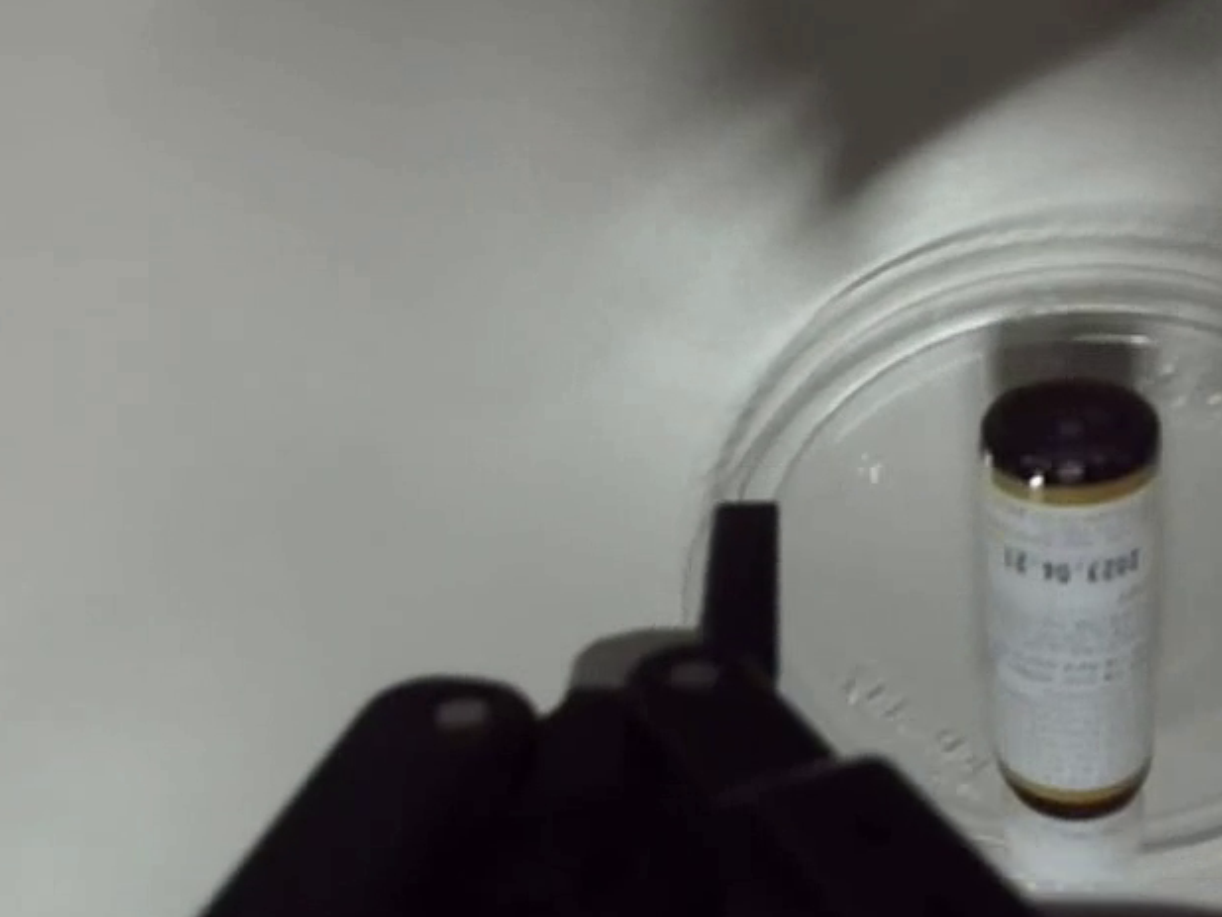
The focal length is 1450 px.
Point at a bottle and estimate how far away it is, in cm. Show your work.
Location: (1068, 432)
Opposite edges: (983, 599), (1159, 599)
Span in pixels = 1159 − 983 = 176 px
True span ≈ 2.6 cm
Depth = focal length × true span ÷ span in pixels = 1450 × 2.6 ÷ 176 = 21.4 cm
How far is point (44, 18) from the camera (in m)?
0.20
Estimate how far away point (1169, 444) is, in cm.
21.3
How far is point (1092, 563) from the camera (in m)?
0.20
